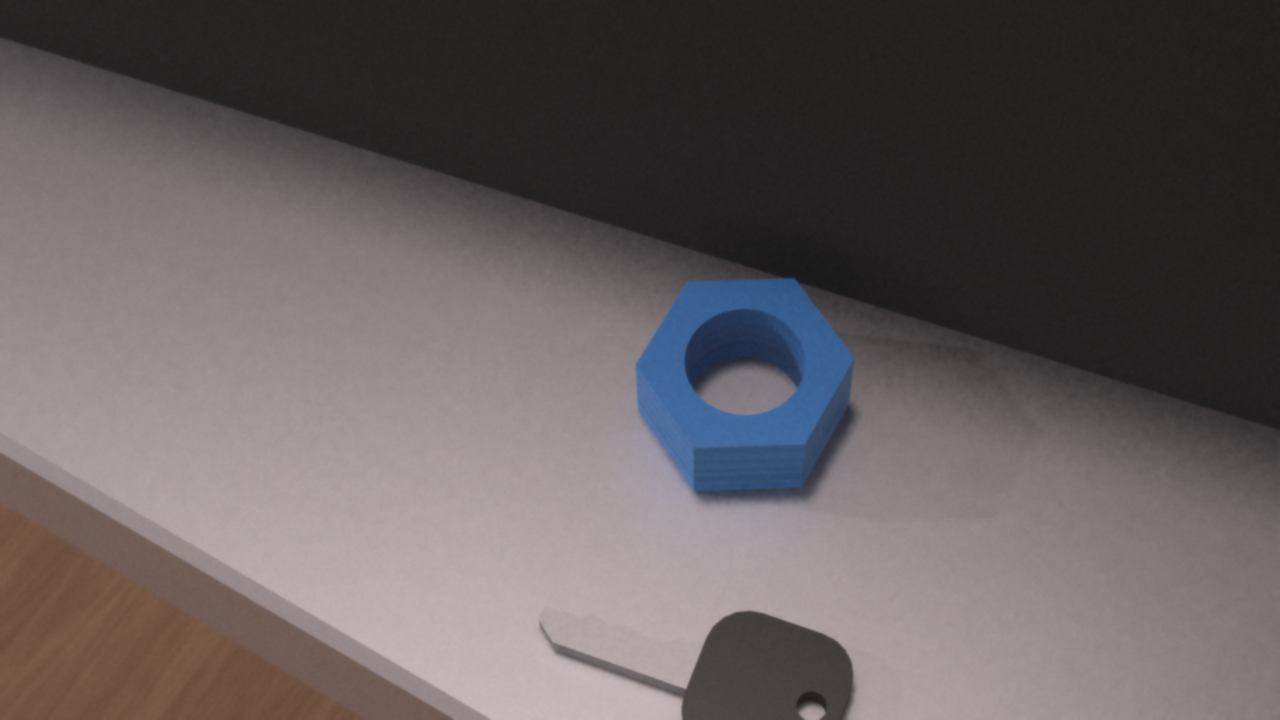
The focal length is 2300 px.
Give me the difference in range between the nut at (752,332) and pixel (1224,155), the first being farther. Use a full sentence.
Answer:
Along the depth axis, the nut at (752,332) lies beyond pixel (1224,155) by 4.9 centimeters.
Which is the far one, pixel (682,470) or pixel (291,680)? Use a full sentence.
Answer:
Seen from the camera, of pixel (682,470) and pixel (291,680) the further one is pixel (291,680).
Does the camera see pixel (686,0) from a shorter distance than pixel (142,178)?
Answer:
Yes.
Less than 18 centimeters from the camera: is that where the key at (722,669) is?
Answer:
No.
